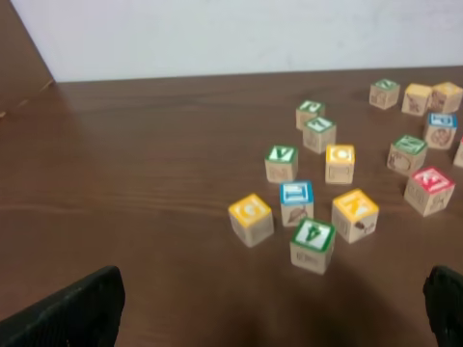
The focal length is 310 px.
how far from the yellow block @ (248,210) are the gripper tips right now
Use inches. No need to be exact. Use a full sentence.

The yellow block @ (248,210) lies roughly 7 inches from the fingertips.

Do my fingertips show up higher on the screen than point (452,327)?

Yes.

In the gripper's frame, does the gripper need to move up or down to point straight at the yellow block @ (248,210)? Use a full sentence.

For pointing at the yellow block @ (248,210), the required vertical shift in the gripper frame is down.

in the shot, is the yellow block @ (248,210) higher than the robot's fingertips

Yes.

